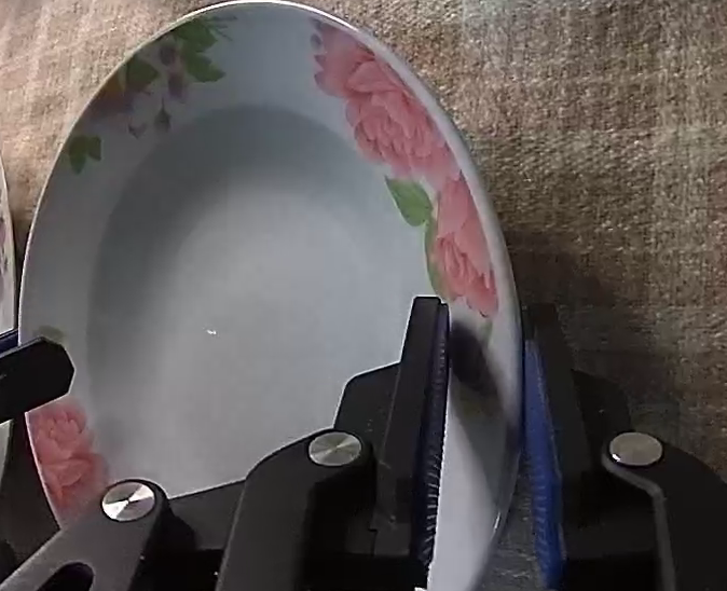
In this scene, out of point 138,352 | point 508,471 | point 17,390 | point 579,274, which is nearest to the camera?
point 508,471

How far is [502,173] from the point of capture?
0.485 ft

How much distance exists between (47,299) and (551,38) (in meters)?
0.176

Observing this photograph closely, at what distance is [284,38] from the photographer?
0.493 ft

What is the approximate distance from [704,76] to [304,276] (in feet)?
0.349

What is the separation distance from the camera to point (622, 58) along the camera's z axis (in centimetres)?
13.1

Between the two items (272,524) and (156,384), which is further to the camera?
(156,384)

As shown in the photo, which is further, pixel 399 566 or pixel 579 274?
pixel 579 274

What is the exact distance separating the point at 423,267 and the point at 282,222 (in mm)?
50

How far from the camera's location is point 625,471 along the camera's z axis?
77mm

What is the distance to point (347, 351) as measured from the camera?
0.522 ft

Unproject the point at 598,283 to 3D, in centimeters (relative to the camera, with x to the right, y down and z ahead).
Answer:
(4.9, -0.2, 13.5)

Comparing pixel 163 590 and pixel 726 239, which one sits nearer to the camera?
pixel 163 590

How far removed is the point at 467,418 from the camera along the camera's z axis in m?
0.120

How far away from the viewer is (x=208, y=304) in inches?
7.41

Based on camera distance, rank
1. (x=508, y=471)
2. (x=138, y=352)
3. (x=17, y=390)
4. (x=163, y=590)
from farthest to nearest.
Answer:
(x=138, y=352), (x=17, y=390), (x=508, y=471), (x=163, y=590)

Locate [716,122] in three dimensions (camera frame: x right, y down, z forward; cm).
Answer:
(7.3, -3.4, 12.0)

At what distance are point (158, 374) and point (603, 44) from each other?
157mm

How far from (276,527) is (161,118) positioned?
14.6 centimetres

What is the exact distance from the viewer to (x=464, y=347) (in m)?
0.122

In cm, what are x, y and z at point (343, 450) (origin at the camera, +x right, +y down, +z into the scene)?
(-0.3, 2.0, 8.6)

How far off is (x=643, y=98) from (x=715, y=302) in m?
0.047

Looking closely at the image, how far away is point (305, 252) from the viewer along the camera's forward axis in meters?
0.168
